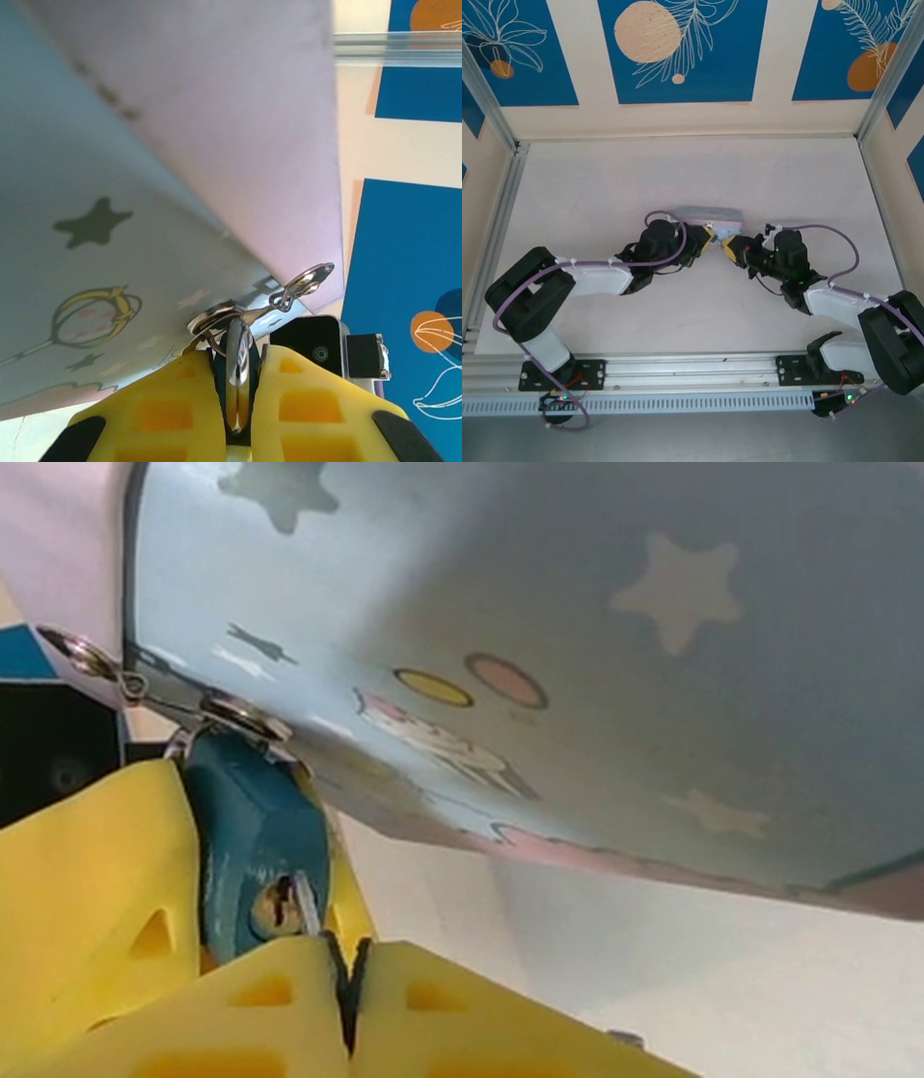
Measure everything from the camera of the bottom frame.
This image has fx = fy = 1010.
Query: In a straight line, how far is the small riveted clasp at (218, 715) from the fingertips, in inches? Just the number.
Result: 1.5
Query: Determine if the padlock at (254, 841) is positioned left of the end effector. (Y/N)
Result: Y.
Query: Tell me how much farther the gripper must advance to line up with the padlock at (254, 841). (Unit: inches) Just the number.
Result: 0.7
